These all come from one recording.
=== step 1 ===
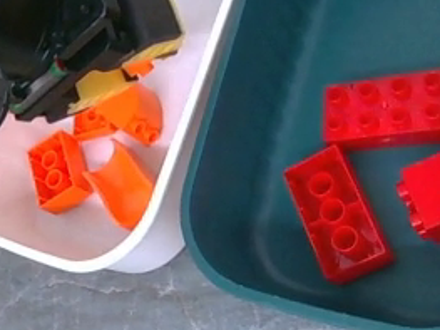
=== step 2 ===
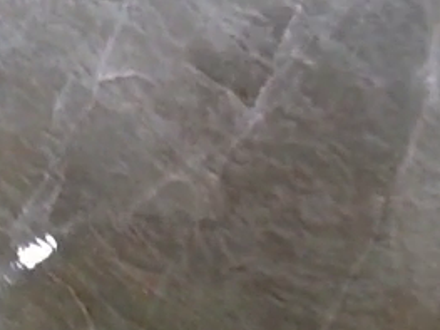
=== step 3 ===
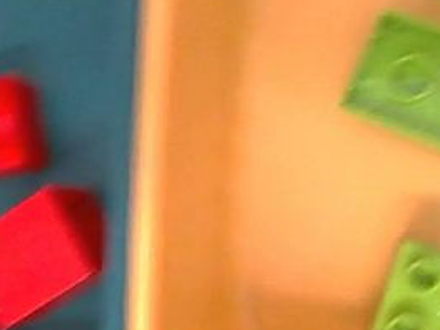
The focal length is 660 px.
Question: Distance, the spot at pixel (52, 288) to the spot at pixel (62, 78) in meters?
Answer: 0.081

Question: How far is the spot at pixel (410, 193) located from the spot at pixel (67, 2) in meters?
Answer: 0.136

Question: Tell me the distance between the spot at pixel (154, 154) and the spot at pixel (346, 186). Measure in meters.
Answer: 0.075

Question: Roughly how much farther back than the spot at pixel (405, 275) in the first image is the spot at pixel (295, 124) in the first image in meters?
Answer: 0.057

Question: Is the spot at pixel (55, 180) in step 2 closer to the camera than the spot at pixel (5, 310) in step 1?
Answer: yep

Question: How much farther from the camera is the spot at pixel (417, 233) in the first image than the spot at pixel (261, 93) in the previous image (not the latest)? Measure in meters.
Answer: 0.247

